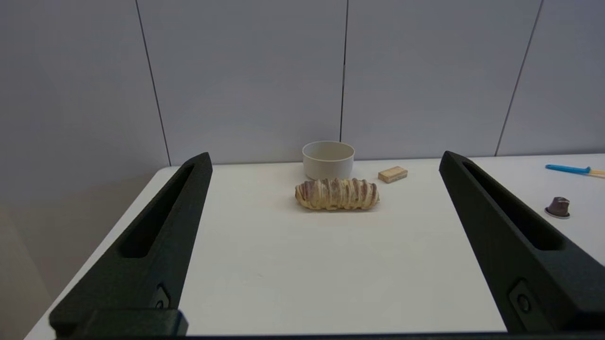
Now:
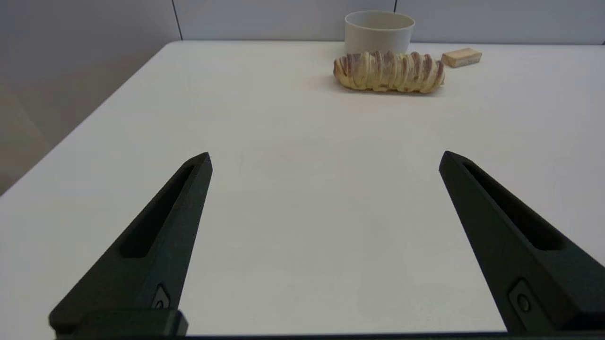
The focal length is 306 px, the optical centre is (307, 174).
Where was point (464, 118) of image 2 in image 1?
[394, 230]
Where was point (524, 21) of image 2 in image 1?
[437, 143]
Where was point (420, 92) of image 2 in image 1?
[362, 209]
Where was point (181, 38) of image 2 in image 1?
[170, 164]
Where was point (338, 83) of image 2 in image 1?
[299, 204]
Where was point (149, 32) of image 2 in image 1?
[142, 161]
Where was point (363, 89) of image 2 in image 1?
[318, 208]
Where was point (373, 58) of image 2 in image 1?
[324, 186]
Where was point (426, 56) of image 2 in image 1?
[363, 182]
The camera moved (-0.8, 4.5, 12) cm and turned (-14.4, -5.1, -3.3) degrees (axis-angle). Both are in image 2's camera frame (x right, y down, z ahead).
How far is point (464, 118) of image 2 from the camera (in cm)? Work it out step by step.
In image 1: (394, 230)
Lens distortion: small
Corrected for the turn = (394, 230) rotated by (14.4, 5.1, 3.3) degrees = (421, 159)
Parallax in x = 421 − 464 = -43 px
Pixels from centre = 421 − 307 = 114 px
Depth = (focal length × move right − pixels from centre × move ahead) ÷ parallax = (306 × (-0.8) − 114 × 12) ÷ (-43) = (-244.8 − 1368) ÷ (-43) = -1612.8 ÷ (-43) = 37.5 cm
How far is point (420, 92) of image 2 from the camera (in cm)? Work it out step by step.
In image 1: (362, 209)
Lens distortion: small
Corrected for the turn = (362, 209) rotated by (14.4, 5.1, 3.3) degrees = (391, 136)
Parallax in y = 136 − 92 = 44 px
Pixels from centre = 136 − 174 = -38 px
Depth = (focal length × move down − pixels from centre × move ahead) ÷ parallax = (306 × 4.5 − (-38) × 12) ÷ 44 = (1377 − (-456)) ÷ 44 = 1833 ÷ 44 = 41.7 cm
